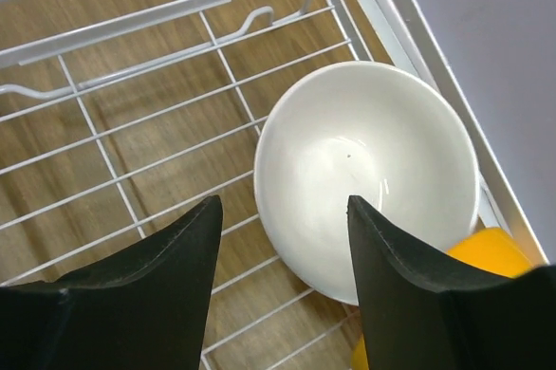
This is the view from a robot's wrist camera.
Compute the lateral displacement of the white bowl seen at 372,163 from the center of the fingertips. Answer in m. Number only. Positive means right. +0.052
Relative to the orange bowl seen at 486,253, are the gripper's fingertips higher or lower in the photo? higher
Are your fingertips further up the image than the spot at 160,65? no
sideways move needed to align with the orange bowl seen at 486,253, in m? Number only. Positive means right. +0.092
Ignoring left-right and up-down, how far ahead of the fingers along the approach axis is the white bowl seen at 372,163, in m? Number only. 0.062
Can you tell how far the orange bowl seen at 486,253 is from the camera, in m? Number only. 0.170
